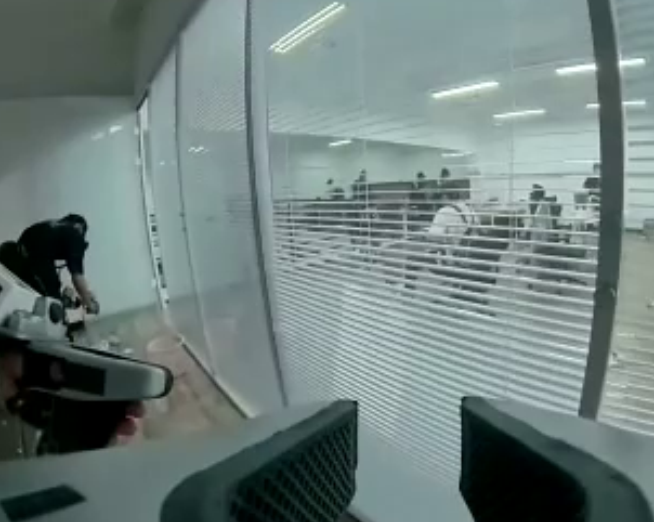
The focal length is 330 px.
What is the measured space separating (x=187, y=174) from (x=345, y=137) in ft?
5.285

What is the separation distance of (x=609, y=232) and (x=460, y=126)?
0.332 meters

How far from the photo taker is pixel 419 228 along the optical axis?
0.681 m

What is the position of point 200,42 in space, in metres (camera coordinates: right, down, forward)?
(-0.779, -1.212, 1.662)

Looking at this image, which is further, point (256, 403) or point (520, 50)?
point (256, 403)

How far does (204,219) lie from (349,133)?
1.347m

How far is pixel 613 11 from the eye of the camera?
0.280 m

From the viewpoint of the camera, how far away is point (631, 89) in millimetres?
297

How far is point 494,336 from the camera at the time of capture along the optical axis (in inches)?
22.74

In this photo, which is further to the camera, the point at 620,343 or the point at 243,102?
the point at 243,102

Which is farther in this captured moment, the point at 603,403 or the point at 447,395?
the point at 447,395

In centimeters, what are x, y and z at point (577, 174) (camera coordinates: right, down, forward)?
(38.0, -13.4, 39.6)

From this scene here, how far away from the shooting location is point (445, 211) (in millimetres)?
618

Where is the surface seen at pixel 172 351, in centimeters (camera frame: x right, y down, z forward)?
(-150.5, 86.7, 312.4)

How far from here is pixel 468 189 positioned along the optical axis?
0.565 meters

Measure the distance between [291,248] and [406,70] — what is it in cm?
69.3

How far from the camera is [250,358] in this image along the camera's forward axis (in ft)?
5.651

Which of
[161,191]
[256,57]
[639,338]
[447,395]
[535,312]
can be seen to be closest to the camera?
[639,338]

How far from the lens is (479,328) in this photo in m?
0.603

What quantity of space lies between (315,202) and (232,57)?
2.880 ft

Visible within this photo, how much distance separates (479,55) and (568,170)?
27.0 cm

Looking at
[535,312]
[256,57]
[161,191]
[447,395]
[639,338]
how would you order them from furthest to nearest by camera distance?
[161,191] > [256,57] > [447,395] > [535,312] > [639,338]

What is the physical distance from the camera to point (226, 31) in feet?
4.424
